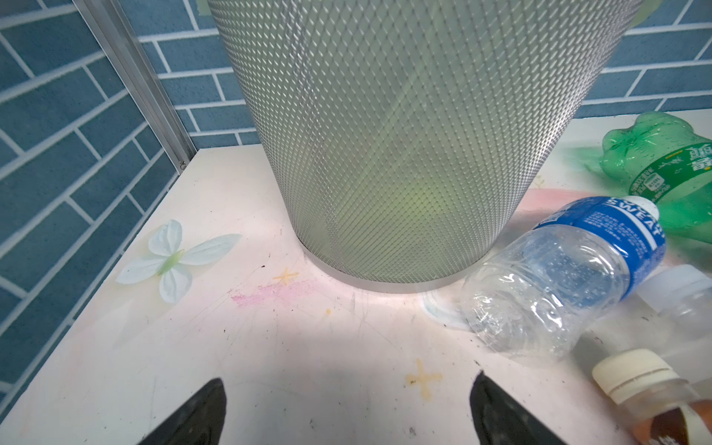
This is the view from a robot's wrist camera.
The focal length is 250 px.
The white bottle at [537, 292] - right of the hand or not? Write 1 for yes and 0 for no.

1

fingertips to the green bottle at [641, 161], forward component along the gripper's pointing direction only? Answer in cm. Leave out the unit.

18.3

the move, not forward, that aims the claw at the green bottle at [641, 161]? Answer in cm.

right by 28.7, up by 4.6

